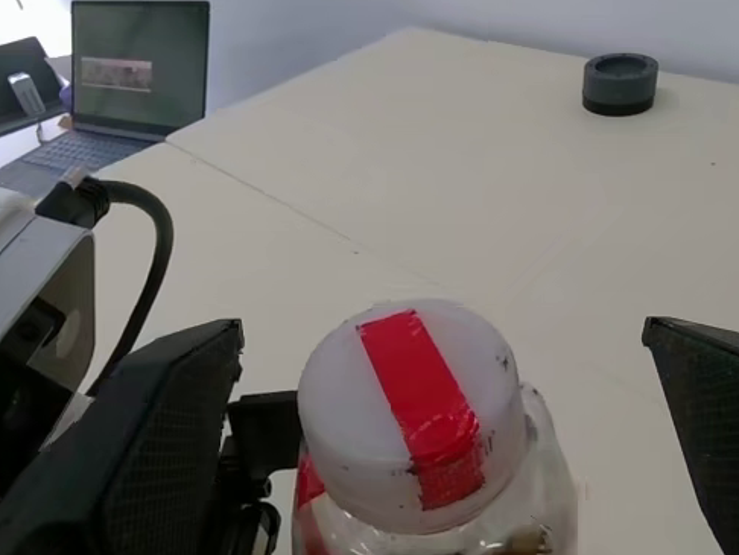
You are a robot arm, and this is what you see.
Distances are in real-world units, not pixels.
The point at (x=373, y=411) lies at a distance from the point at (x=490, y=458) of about 2.0 cm.
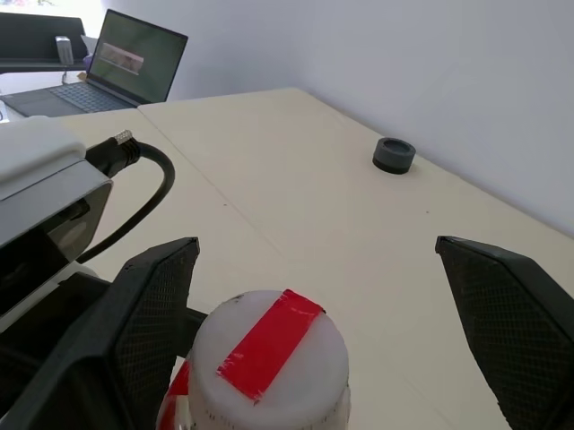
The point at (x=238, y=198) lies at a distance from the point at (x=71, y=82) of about 84.0 cm.
